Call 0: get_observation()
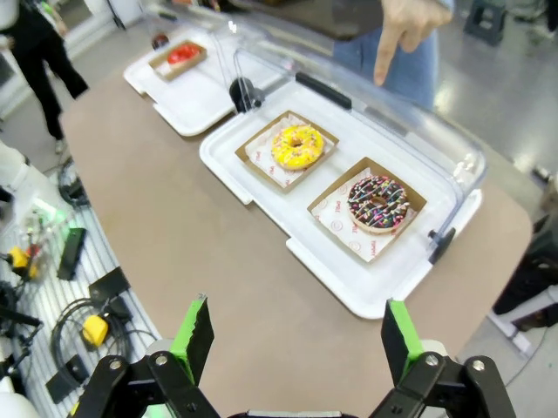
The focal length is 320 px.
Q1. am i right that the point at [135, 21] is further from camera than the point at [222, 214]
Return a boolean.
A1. True

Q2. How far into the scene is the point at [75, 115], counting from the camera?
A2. Roughly 80.4cm.

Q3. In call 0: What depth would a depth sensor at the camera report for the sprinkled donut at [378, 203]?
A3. 47.2cm from the camera.

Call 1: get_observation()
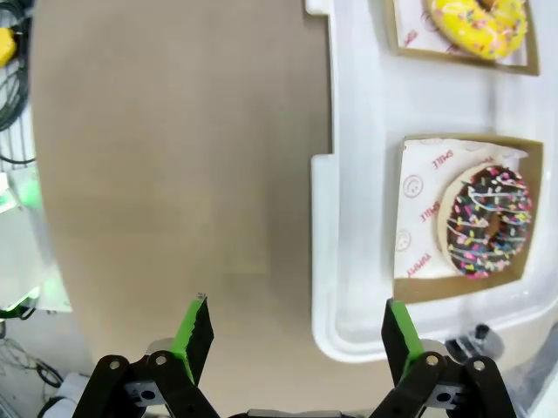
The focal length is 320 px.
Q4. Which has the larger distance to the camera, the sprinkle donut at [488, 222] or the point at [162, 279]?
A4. The point at [162, 279] is the more distant one.

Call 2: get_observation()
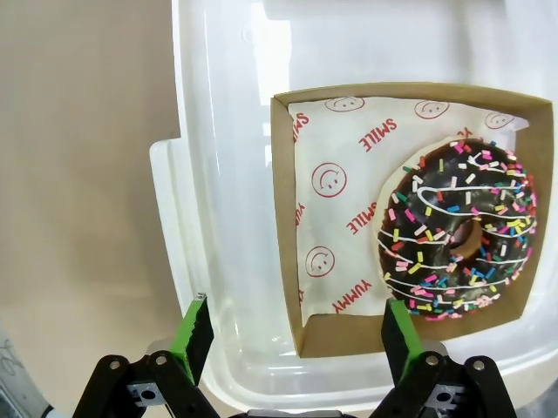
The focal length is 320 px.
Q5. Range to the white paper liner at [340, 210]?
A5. It's roughly 15.9cm from the lens.

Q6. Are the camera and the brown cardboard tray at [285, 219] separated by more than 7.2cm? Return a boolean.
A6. True

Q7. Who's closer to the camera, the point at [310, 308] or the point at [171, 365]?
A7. I'd say the point at [171, 365].

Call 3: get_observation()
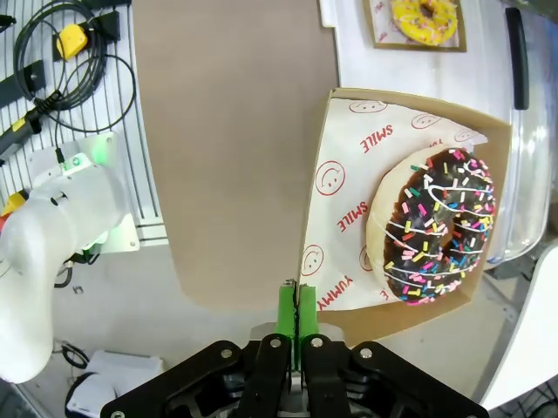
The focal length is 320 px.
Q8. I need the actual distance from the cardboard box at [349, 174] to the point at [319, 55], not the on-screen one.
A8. It comes to 28.7cm.

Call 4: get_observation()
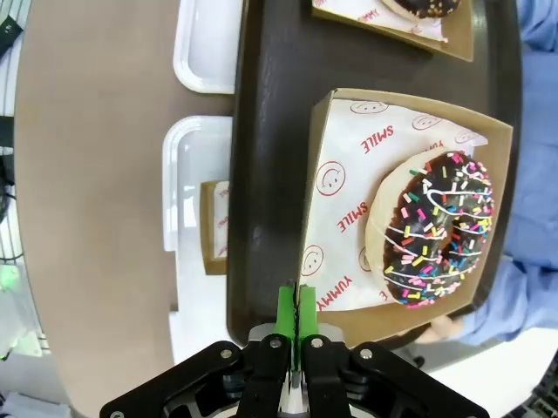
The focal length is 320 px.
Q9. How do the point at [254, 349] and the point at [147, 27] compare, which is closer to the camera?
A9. The point at [254, 349] sits closer.

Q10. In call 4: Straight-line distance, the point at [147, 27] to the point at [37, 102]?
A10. About 19.3cm.

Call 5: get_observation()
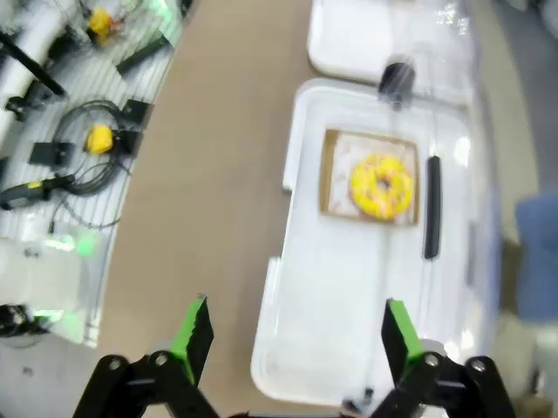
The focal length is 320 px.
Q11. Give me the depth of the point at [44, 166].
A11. Somewhere near 61.8cm.

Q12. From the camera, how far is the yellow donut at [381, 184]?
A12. It's roughly 43.2cm from the lens.

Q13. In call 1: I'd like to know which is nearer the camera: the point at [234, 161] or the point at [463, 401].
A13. The point at [463, 401] sits closer.

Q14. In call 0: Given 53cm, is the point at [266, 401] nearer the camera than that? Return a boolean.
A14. True

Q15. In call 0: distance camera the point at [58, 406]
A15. About 52.2cm from the camera.

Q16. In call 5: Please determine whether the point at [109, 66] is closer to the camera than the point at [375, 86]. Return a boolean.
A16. False

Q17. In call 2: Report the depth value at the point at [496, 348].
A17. It's roughly 18.1cm from the lens.

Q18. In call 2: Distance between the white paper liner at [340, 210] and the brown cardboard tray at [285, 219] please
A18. Just about 3.0cm.

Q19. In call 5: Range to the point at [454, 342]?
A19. Depth: 39.8cm.

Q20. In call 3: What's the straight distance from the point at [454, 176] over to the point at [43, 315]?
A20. Roughly 42.4cm in a straight line.

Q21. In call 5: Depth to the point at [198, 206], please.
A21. Looks like 45.4cm.

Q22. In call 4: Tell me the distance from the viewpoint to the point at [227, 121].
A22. It's roughly 38.9cm from the lens.

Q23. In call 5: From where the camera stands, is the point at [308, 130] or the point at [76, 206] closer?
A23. That's the point at [308, 130].

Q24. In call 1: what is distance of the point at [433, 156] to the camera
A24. Looks like 22.4cm.

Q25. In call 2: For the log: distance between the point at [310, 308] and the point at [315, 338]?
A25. I get 1.8cm.

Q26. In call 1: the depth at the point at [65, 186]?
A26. Depth: 23.1cm.

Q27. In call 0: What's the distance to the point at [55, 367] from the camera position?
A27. Roughly 58.3cm from the viewpoint.

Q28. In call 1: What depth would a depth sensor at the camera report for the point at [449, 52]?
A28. Somewhere near 19.6cm.

